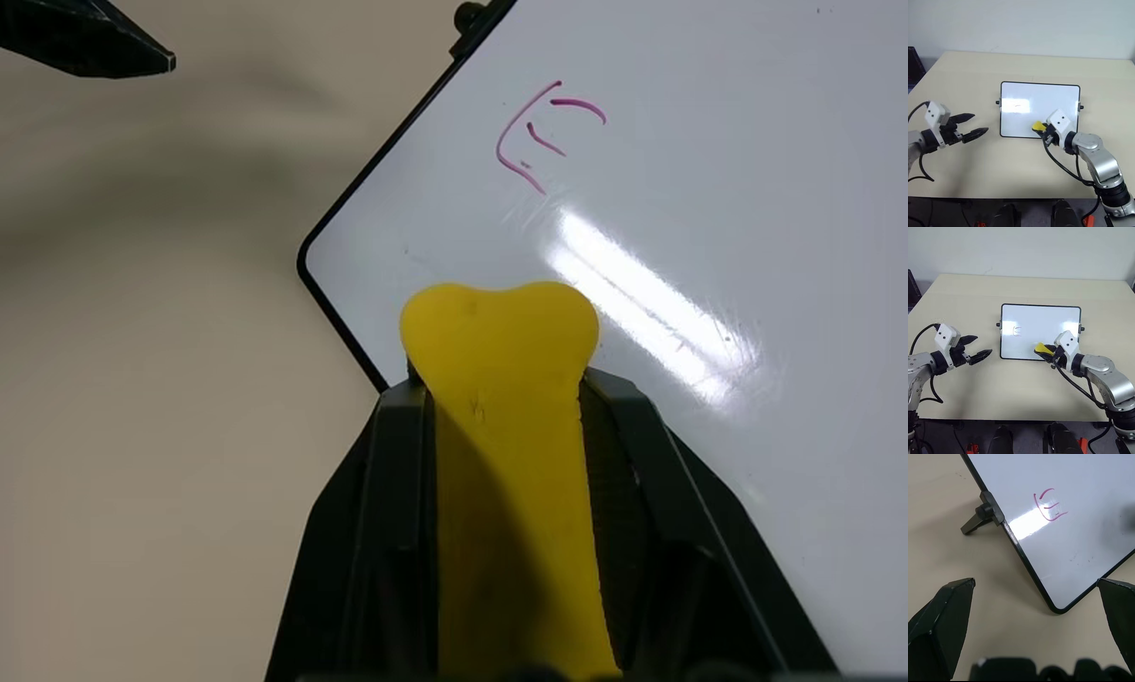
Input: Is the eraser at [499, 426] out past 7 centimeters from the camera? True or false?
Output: True
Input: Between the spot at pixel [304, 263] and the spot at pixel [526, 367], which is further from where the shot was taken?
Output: The spot at pixel [304, 263]
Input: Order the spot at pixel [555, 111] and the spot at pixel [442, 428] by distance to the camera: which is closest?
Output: The spot at pixel [442, 428]
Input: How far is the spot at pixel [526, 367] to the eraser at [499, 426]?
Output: 1.1 centimeters
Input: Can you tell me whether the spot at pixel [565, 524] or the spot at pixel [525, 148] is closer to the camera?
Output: The spot at pixel [565, 524]
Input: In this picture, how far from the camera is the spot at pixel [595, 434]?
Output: 8.6 centimeters
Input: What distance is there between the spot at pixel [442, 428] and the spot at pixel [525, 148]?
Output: 13.1 centimeters
